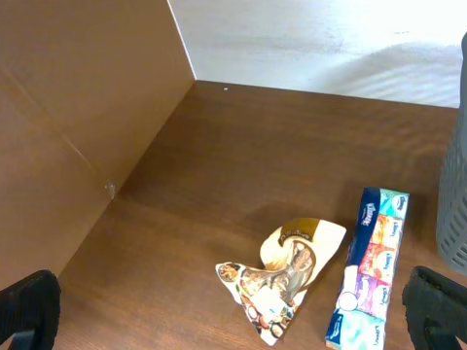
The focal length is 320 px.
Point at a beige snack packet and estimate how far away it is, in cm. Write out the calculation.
Pixel: (299, 248)
Endpoints: (242, 306), (343, 236)
Size in pixels = √((343 − 242)² + (306 − 236)²) = 123 px
Physical size ≈ 19.6 cm
Depth = focal length × physical size ÷ size in pixels = 320 × 19.6 ÷ 123 = 51.0 cm
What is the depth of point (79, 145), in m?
0.602
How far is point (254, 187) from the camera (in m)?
0.664
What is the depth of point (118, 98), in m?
0.671
